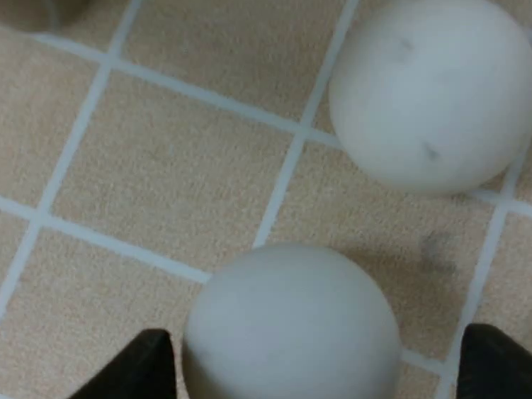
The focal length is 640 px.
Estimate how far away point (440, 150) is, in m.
0.109
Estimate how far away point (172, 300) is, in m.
0.138
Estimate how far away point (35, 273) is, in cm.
13.8
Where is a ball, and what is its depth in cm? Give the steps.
Pixel: (293, 345)
Edge pixels: (182, 347), (400, 347)
Apparent span = 400 − 182 = 218 px
True span ≈ 3.6 cm
Depth = focal length × true span ÷ apparent span = 640 × 3.6 ÷ 218 = 10.6 cm
